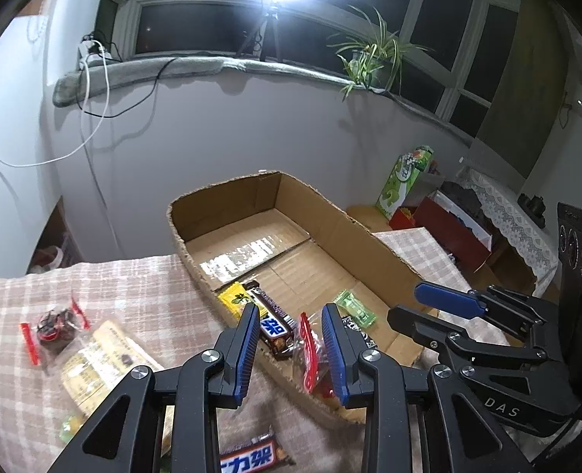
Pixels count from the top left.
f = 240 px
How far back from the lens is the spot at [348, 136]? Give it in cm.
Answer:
66.1cm
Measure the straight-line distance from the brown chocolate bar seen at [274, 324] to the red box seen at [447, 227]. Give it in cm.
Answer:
72.1cm
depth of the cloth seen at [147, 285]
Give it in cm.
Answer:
21.1cm
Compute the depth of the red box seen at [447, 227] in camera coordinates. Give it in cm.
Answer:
67.1cm
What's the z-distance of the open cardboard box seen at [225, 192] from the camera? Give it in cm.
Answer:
26.9cm
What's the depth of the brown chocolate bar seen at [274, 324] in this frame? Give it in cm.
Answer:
19.3cm
